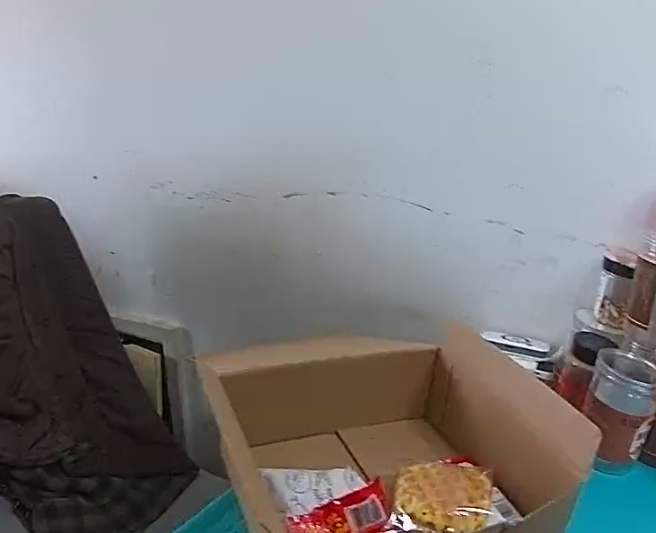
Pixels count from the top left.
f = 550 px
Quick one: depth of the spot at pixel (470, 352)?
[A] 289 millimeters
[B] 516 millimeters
B

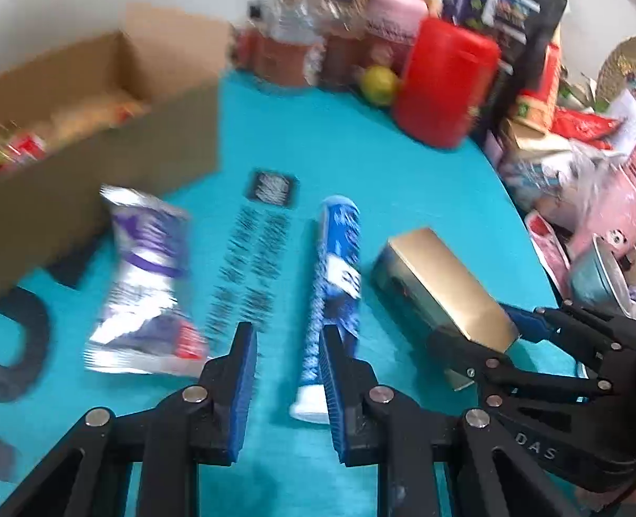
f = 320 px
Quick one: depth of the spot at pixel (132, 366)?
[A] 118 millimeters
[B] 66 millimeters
A

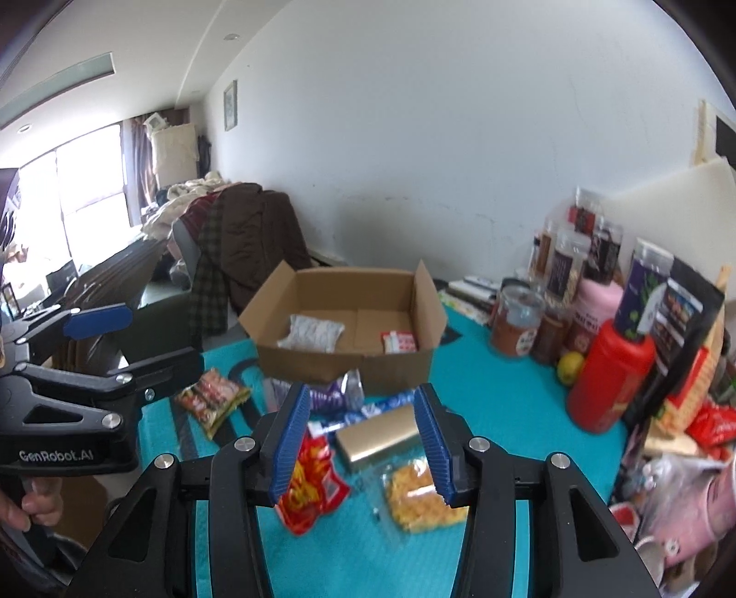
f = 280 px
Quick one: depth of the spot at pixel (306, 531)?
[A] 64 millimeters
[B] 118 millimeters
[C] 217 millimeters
C

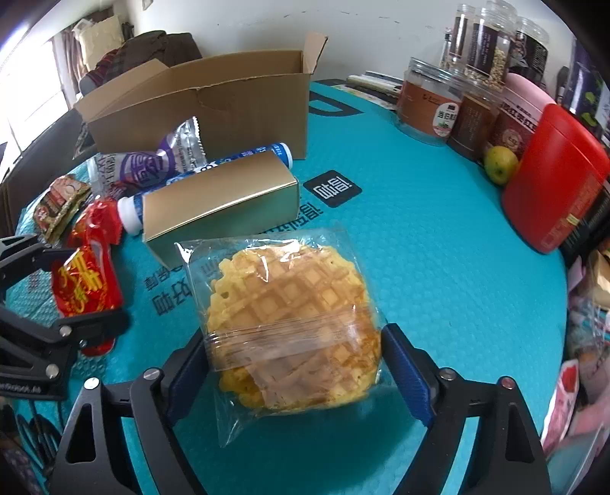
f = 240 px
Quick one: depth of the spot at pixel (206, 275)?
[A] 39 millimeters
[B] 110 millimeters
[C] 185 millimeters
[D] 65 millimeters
B

